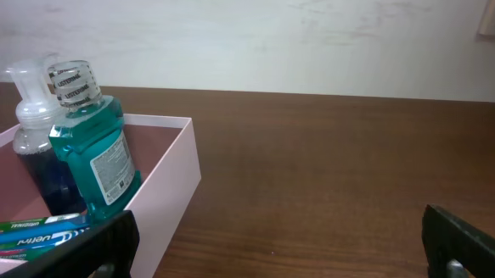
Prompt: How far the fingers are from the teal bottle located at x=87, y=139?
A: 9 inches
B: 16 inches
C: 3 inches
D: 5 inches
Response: A

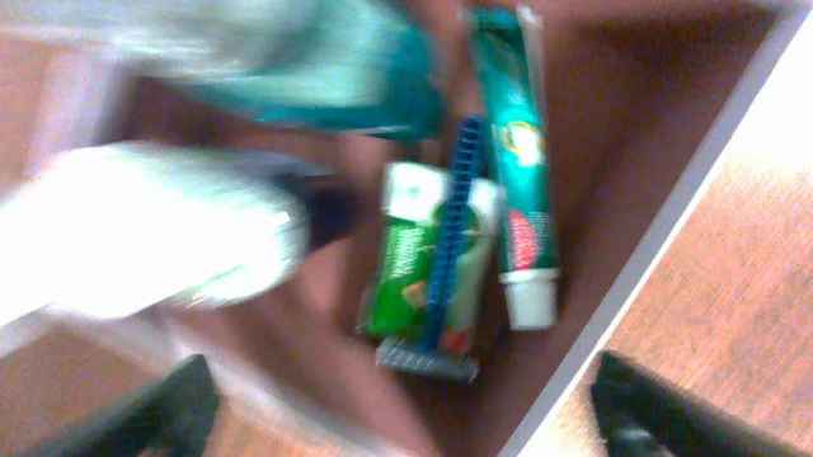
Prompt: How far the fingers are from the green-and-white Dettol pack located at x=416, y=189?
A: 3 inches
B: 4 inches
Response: B

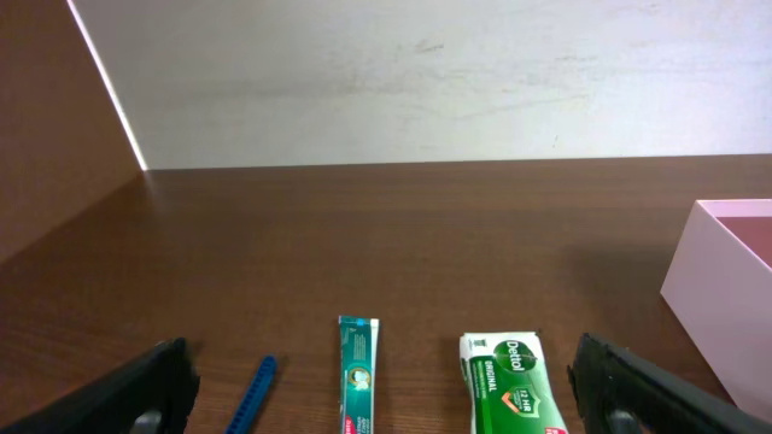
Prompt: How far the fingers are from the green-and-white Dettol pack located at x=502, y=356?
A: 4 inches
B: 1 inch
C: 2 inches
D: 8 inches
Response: D

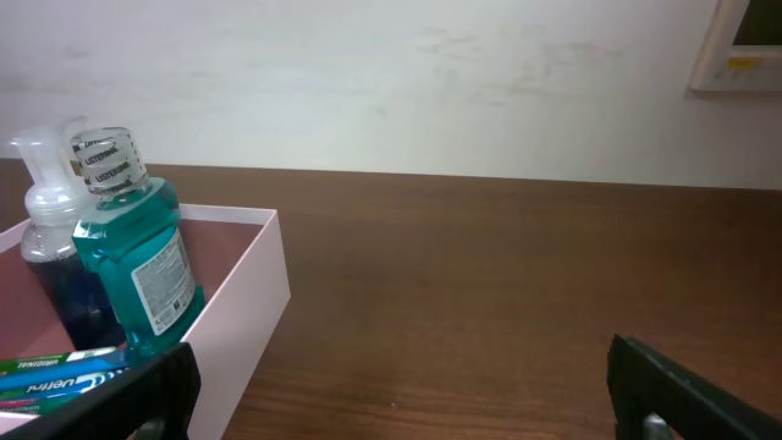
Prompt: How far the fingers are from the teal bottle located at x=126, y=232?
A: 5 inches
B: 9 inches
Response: B

